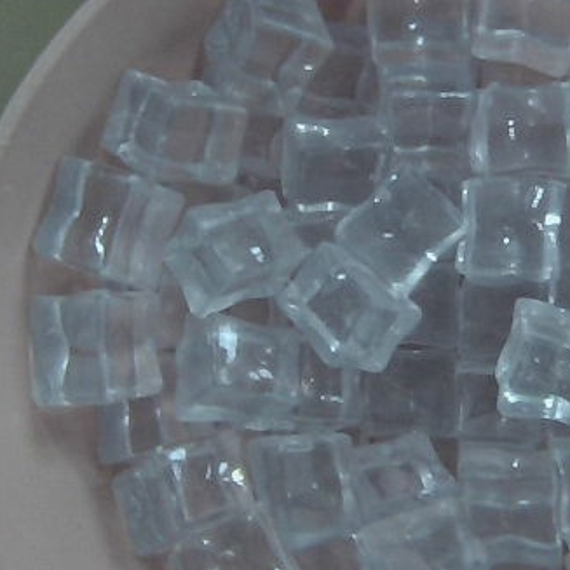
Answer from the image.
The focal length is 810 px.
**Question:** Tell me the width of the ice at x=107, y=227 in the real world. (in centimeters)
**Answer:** 2.6 cm

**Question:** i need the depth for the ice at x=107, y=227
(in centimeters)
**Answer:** 17.8 cm

